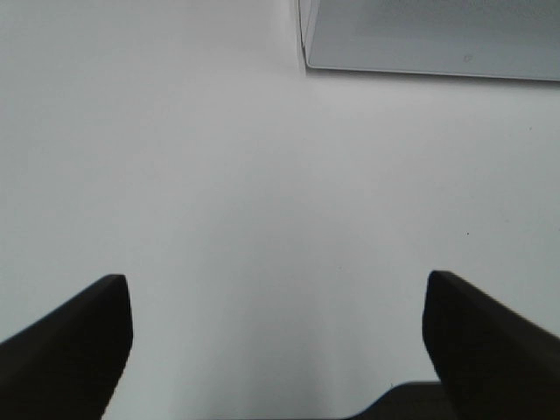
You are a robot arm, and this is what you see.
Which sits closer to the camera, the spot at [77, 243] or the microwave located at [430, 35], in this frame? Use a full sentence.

Comparing the spot at [77, 243] and the microwave located at [430, 35], the smaller distance from the camera belongs to the spot at [77, 243].

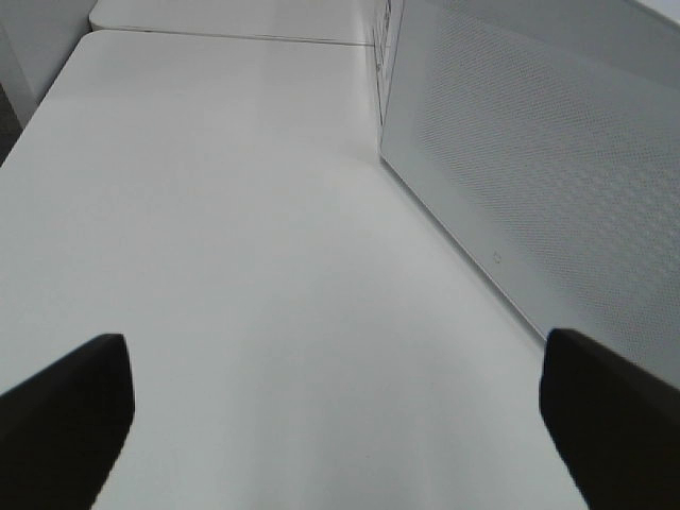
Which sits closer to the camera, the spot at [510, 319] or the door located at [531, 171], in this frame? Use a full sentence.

Comparing the spot at [510, 319] and the door located at [531, 171], the smaller distance from the camera belongs to the door located at [531, 171].

